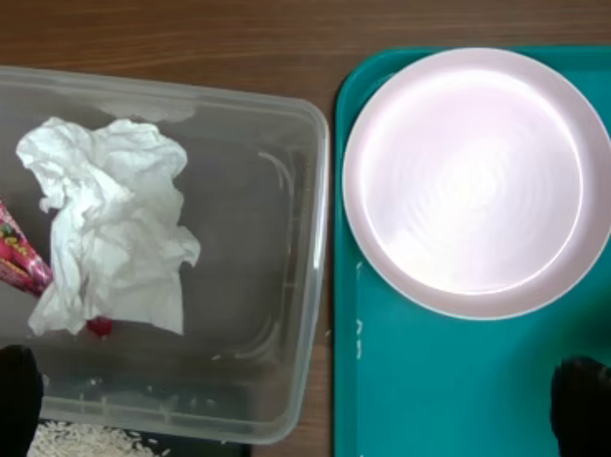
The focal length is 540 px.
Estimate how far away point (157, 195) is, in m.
0.37
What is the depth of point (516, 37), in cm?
39.8
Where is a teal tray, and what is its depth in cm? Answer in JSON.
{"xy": [441, 376], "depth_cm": 37.3}
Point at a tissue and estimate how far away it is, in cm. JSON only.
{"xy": [104, 169], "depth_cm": 34.9}
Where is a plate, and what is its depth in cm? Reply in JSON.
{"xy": [483, 182], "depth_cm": 38.4}
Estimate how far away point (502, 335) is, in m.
0.37
